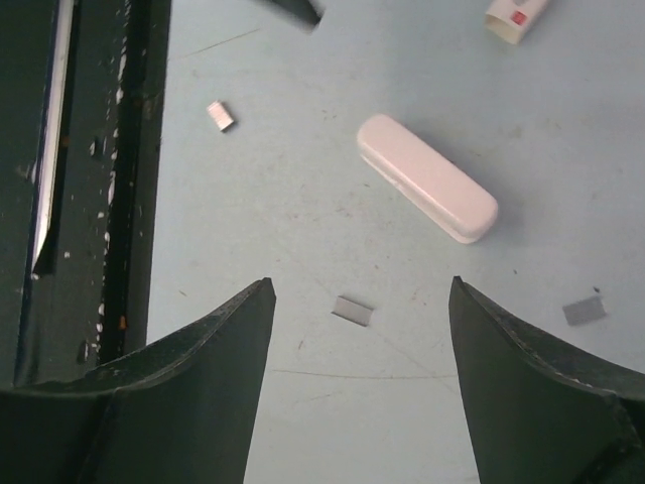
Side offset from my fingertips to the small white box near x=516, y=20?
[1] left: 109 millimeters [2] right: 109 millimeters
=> [2]
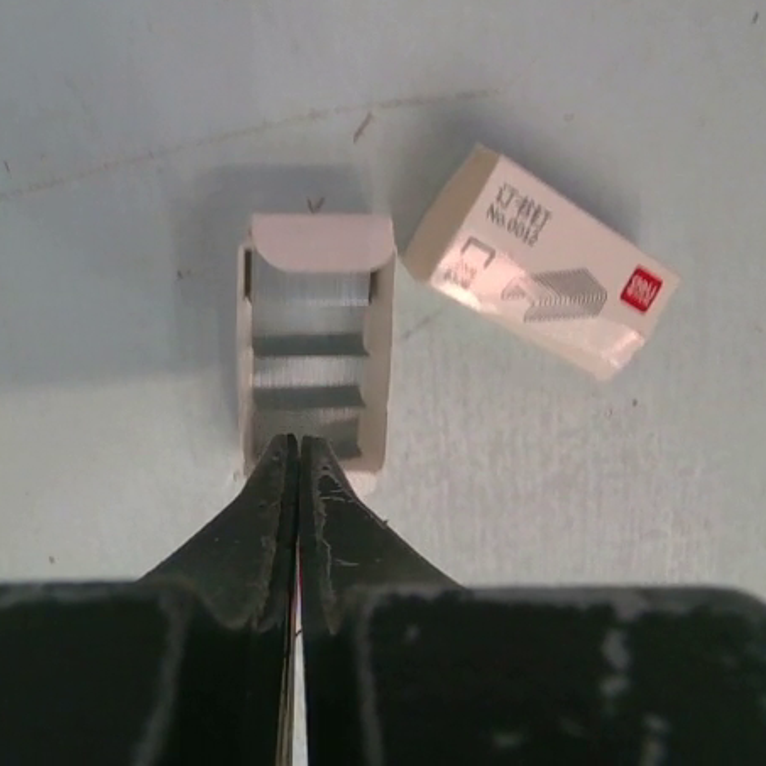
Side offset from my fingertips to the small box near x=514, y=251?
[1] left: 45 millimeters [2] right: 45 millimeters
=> [2]
